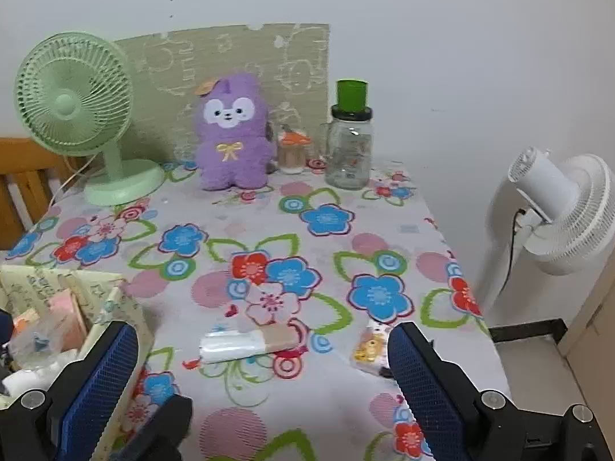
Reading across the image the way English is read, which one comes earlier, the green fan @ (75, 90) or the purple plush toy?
the green fan
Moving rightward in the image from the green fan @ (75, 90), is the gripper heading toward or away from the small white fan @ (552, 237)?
toward
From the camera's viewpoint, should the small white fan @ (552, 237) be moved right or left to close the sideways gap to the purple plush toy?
left
